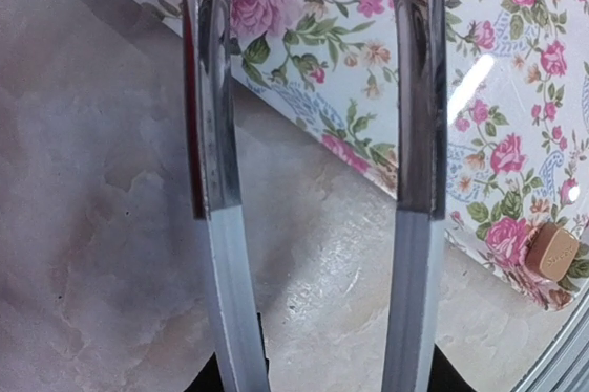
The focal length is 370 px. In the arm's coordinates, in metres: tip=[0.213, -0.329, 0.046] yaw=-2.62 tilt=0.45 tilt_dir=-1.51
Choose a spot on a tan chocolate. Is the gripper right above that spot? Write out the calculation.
Tan chocolate: at (554, 248)
Going straight down, the gripper lands at: (302, 274)
Error right in the picture ≈ 0.118 m
Error up in the picture ≈ -0.004 m
Picture right, in the arm's axes = (cos(yaw), sin(yaw)) = (cos(-2.62), sin(-2.62)) = (-0.867, -0.498)
Picture up, in the arm's axes = (-sin(yaw), cos(yaw)) = (0.498, -0.867)
Move = error right · picture right + error up · picture up = 0.118 · (-0.867, -0.498) + (-0.004) · (0.498, -0.867) = (-0.104, -0.055) m
Target = tip + move = (0.213, -0.329) + (-0.104, -0.055) = (0.109, -0.384) m
Length of the move = √((-0.104)² + (-0.055)²) = 0.118 m
Lined up (within 0.02 m)? 0.118 ≥ 0.02, so no
